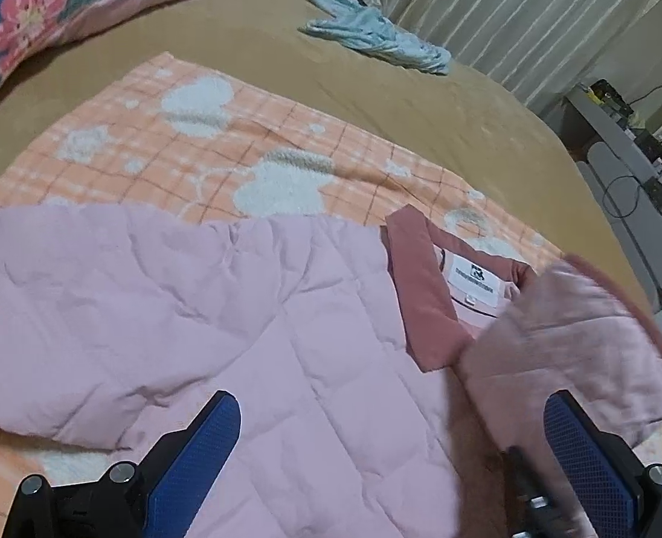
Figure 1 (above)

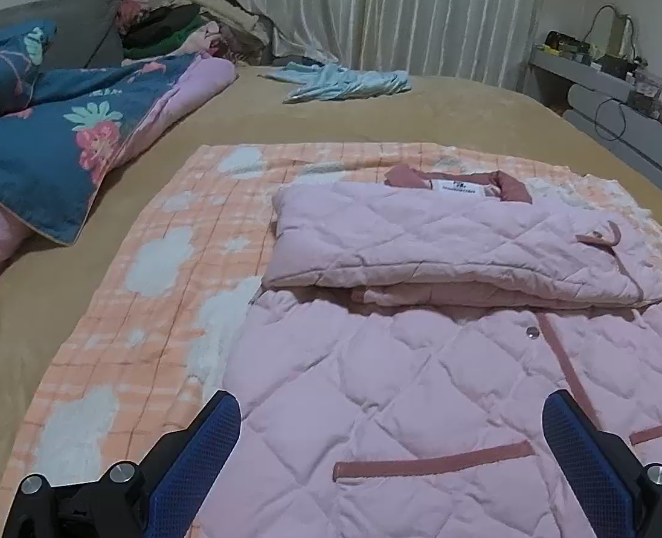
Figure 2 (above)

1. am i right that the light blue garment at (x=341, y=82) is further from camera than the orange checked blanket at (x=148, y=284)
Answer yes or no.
Yes.
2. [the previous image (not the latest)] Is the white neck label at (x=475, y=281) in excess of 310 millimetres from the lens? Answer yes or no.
Yes.
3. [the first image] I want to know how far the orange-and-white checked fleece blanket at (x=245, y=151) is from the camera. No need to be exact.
402 millimetres, roughly.
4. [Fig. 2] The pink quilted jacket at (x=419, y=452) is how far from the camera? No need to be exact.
225 millimetres.
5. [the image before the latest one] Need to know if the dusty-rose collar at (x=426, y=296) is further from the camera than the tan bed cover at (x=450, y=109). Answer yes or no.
No.
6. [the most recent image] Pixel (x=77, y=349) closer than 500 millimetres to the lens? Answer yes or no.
Yes.
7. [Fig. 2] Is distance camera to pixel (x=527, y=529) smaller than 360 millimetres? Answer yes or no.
Yes.
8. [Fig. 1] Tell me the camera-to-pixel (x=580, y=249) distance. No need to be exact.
It's 670 millimetres away.
